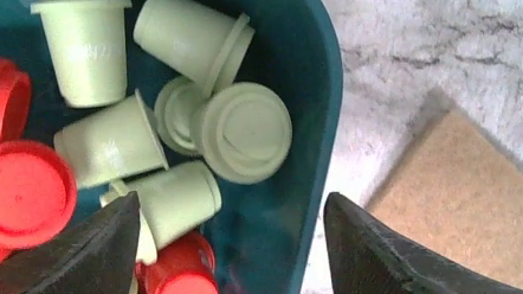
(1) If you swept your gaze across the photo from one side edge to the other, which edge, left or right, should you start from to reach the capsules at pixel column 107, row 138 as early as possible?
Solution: left
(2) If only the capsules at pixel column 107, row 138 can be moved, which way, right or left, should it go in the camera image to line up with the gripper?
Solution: right
